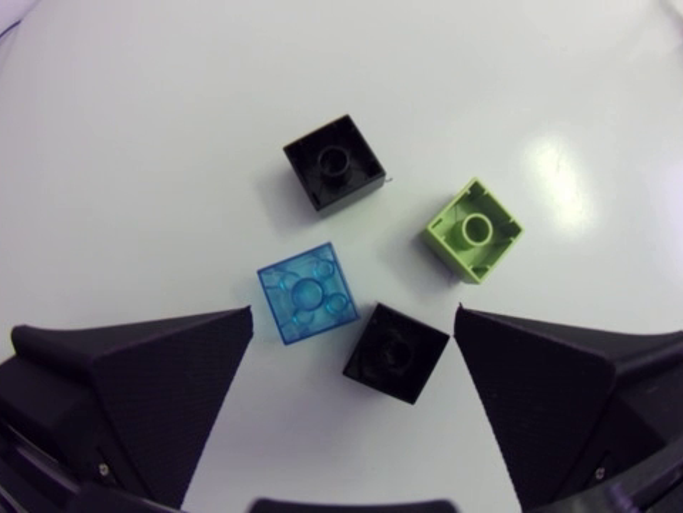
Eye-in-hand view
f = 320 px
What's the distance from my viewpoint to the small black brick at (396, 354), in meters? 0.12m.
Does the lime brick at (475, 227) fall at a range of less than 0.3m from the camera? Yes.
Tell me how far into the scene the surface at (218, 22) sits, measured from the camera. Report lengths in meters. 0.16m.
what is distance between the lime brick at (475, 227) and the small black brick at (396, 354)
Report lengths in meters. 0.06m.
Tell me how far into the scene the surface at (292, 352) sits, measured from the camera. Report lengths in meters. 0.14m.
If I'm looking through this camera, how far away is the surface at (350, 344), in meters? 0.14m.
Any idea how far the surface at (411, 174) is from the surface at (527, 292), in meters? 0.08m.
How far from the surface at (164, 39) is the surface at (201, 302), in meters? 0.18m.
